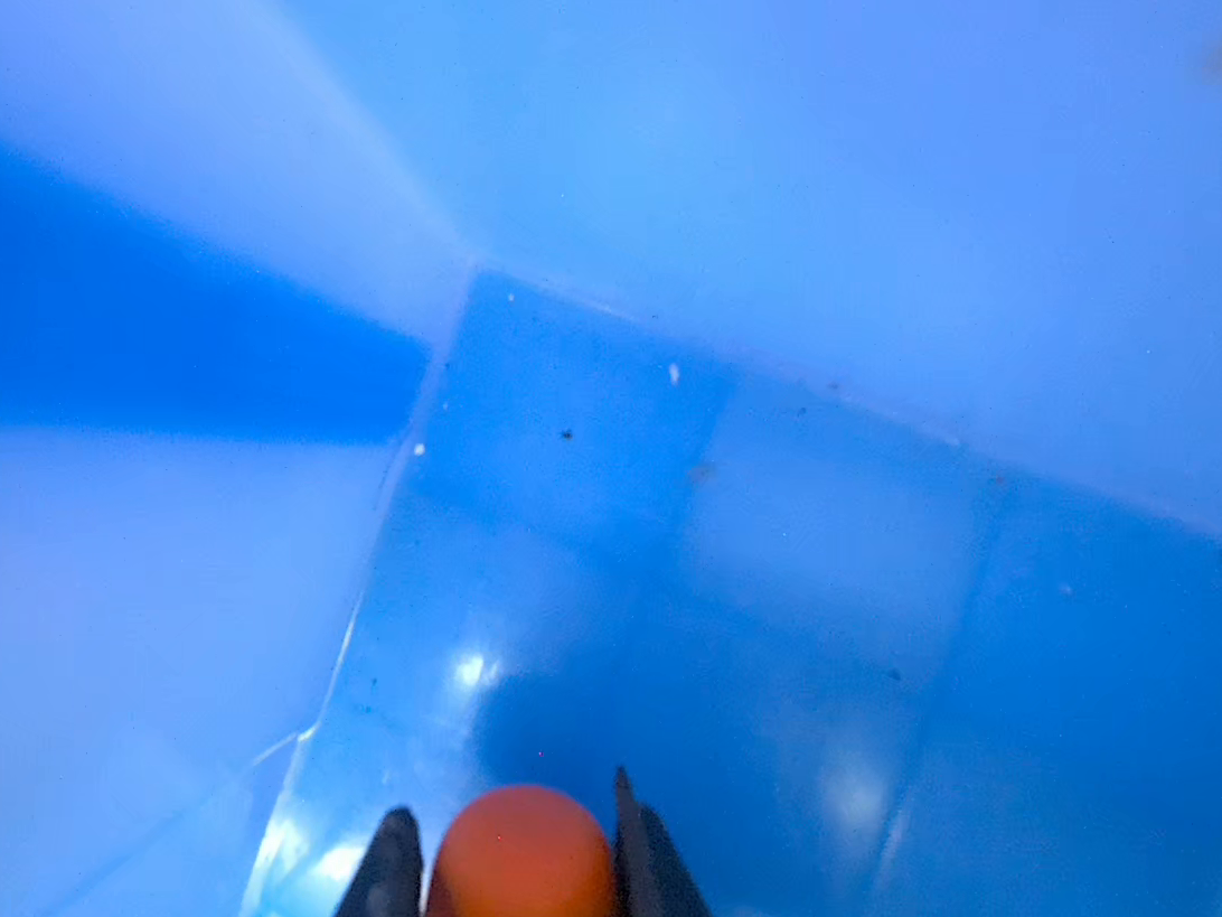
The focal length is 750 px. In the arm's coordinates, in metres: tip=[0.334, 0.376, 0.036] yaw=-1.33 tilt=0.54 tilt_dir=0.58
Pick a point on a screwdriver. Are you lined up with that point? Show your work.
Screwdriver: at (518, 860)
Going straight down, the gripper lands at: (512, 843)
Gap right in the picture ≈ 0.003 m
Gap up in the picture ≈ 0.004 m
Picture right, in the arm's axes = (cos(yaw), sin(yaw)) = (cos(-1.33), sin(-1.33)) = (0.238, -0.971)
Picture up, in the arm's axes = (-sin(yaw), cos(yaw)) = (0.971, 0.238)
Move = gap right × picture right + gap up × picture up = 0.003 × (0.238, -0.971) + 0.004 × (0.971, 0.238) = (0.005, -0.002) m
New position = tip + move = (0.334, 0.376) + (0.005, -0.002) = (0.339, 0.374) m
Distance to move = √(0.005² + (-0.002)²) = 0.005 m
Lined up (within 0.02 m)? 0.005 < 0.02, so yes
